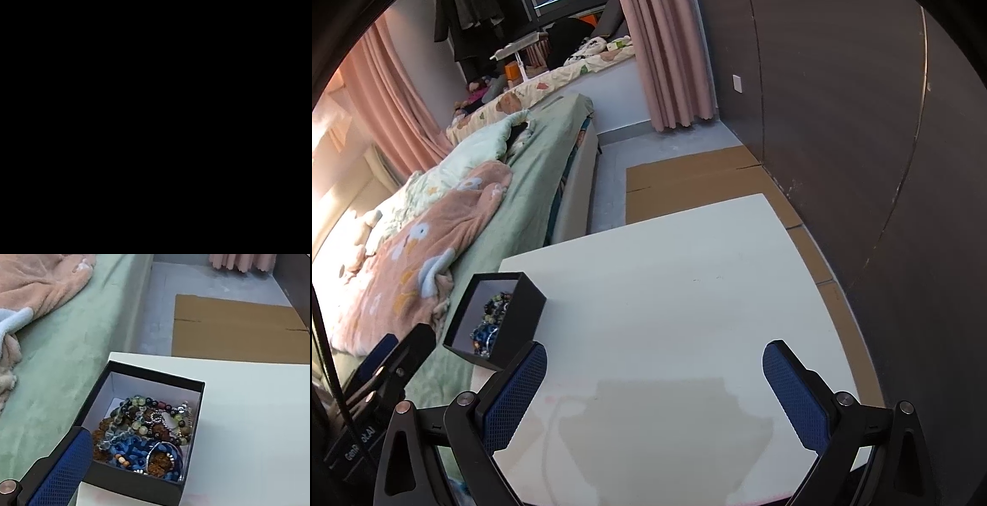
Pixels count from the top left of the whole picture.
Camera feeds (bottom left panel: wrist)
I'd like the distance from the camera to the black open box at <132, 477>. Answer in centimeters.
roughly 19.9 cm
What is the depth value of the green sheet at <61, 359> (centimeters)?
roughly 36.6 cm
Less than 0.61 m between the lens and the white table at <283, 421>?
yes
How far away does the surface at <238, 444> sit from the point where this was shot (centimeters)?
roughly 27.8 cm
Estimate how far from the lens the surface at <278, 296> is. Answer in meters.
roughly 1.401 m
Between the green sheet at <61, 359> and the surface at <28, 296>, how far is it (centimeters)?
roughly 14.7 cm
